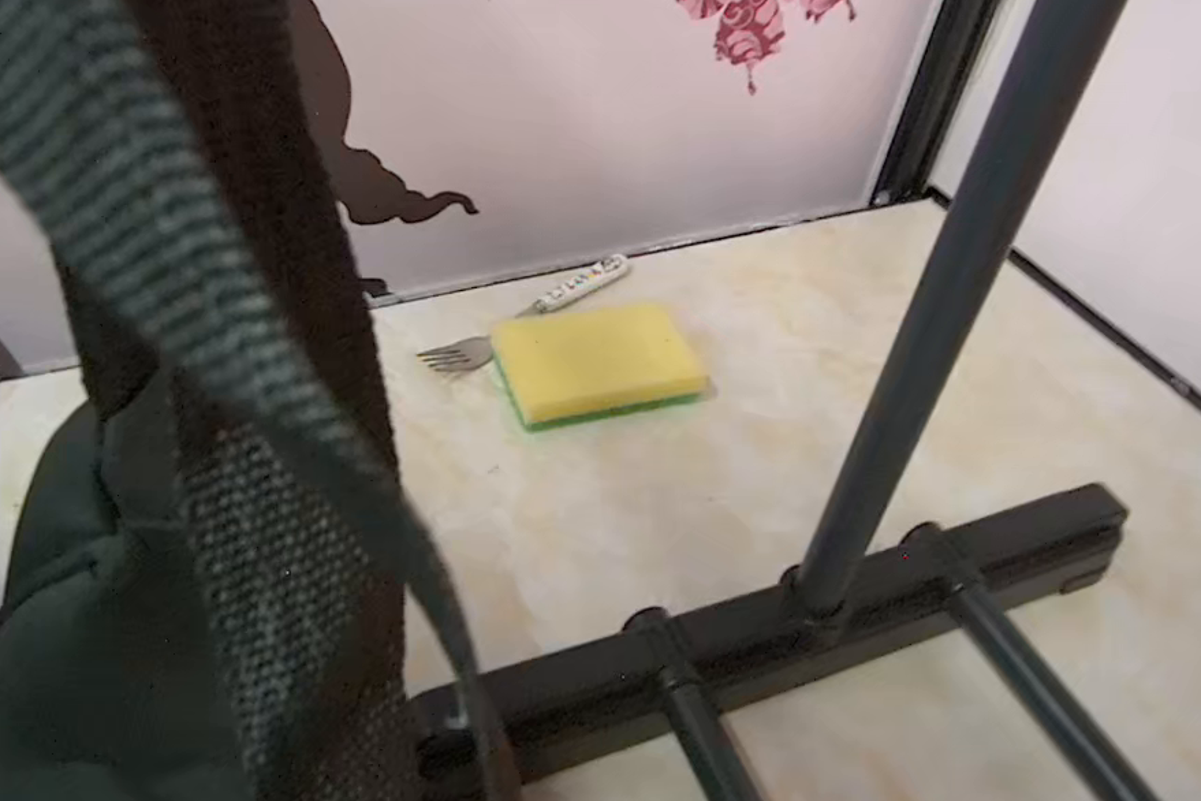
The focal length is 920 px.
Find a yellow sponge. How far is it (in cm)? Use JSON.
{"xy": [600, 361], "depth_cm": 55.4}
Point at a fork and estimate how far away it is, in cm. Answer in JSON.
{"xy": [463, 356], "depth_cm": 57.3}
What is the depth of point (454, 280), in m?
0.702
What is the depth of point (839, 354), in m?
0.612
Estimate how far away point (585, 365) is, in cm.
55.1
